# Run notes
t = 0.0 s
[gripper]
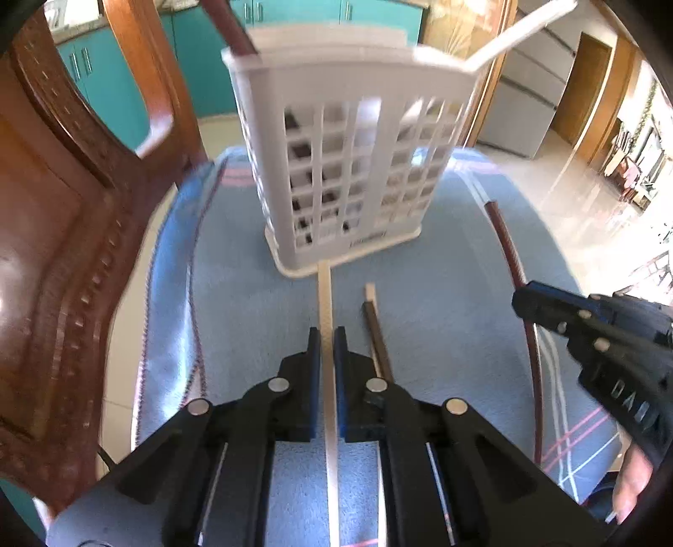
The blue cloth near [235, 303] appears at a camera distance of 0.178 metres.
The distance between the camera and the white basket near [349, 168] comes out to 0.133 metres.
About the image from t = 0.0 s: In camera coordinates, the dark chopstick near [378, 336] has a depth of 0.167 metres.
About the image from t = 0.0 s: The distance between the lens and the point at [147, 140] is 0.151 metres.
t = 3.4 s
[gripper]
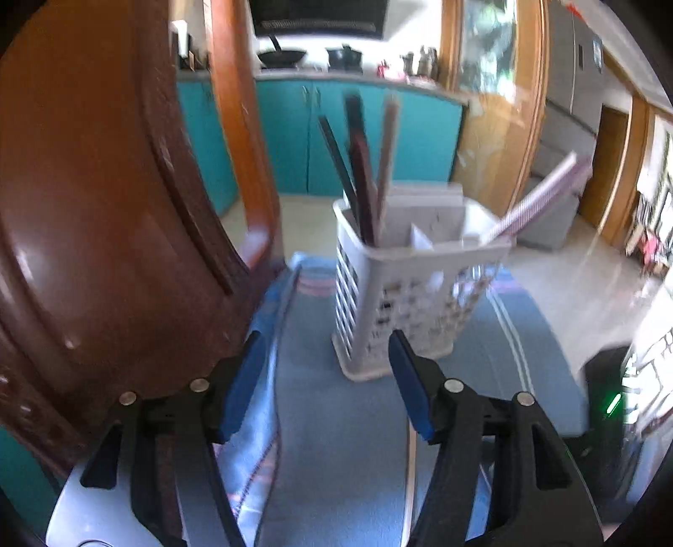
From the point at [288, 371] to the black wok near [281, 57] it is 1.574 metres.
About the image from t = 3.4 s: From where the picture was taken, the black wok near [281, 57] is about 1.076 metres away.
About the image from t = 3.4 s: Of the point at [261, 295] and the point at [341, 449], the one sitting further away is the point at [261, 295].
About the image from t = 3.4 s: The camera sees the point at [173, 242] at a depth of 0.126 metres.
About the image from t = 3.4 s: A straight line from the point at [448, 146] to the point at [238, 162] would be 1.420 metres long.
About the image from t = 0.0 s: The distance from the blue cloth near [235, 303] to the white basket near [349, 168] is 0.119 metres.
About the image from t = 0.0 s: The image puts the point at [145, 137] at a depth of 0.754 metres.
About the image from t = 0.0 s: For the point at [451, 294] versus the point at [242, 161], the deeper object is the point at [242, 161].
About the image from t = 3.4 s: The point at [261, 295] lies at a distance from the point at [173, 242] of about 0.122 metres.
